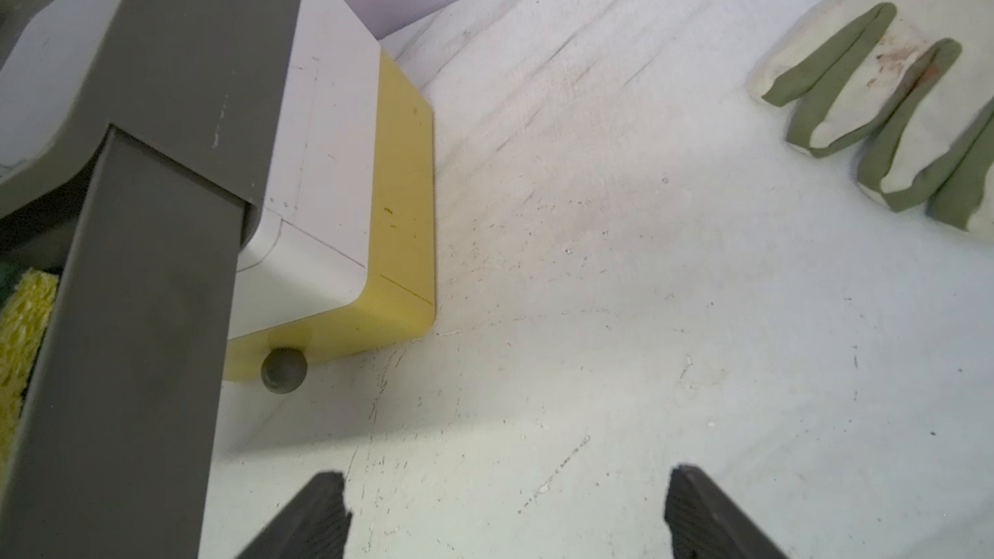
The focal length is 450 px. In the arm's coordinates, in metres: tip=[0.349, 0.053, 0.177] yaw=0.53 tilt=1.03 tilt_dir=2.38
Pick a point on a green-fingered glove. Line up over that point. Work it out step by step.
Green-fingered glove: pixel (978, 47)
Where the gripper would land: (644, 501)
Offset right in the image ≈ 0.198 m
Offset up in the image ≈ 0.191 m
Image right, in the arm's axes = (cos(yaw), sin(yaw)) = (cos(0.53), sin(0.53)) = (0.863, 0.506)
Image up, in the arm's axes = (-sin(yaw), cos(yaw)) = (-0.506, 0.863)
Move = offset right × image right + offset up × image up = 0.198 × (0.863, 0.506) + 0.191 × (-0.506, 0.863) = (0.074, 0.265) m
Target = tip + move = (0.349, 0.053) + (0.074, 0.265) = (0.423, 0.318) m
Length of the move = √(0.074² + 0.265²) = 0.275 m
Already lined up (within 0.02 m)? 0.275 ≥ 0.02, so no
